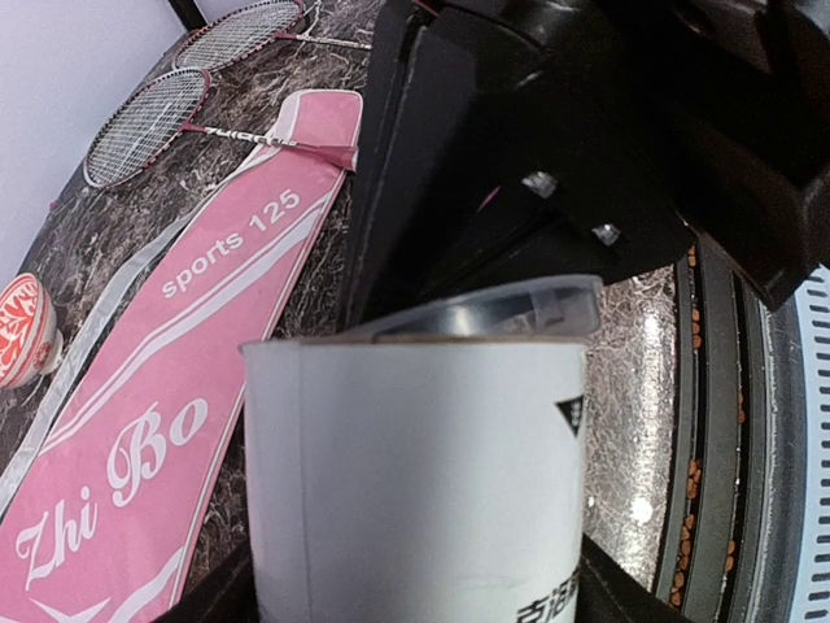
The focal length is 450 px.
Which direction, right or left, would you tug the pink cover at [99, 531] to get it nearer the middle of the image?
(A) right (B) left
A
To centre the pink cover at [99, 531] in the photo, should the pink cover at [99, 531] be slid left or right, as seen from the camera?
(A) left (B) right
B
